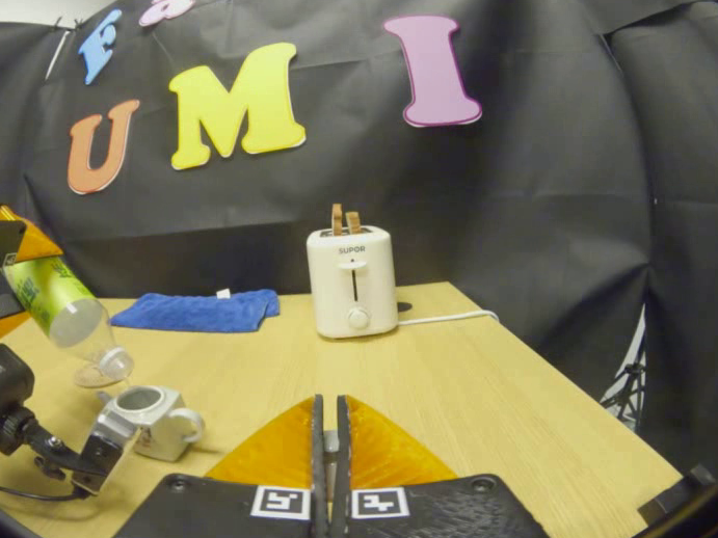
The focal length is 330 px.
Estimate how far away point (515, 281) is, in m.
0.635
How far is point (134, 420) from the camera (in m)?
0.185
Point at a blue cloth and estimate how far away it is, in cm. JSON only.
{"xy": [197, 308], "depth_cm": 63.6}
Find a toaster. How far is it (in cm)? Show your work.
Location: (350, 279)
Opposite edges: (310, 275), (392, 266)
Span in pixels = √((392 - 310)² + (275 - 266)²) = 82 px
Real span ≈ 12.2 cm
Distance = focal length · real span / span in pixels = 330 · 12.2 / 82 = 49.1 cm
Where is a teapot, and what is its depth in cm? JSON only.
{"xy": [154, 410], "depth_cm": 20.0}
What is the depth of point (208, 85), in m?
0.708
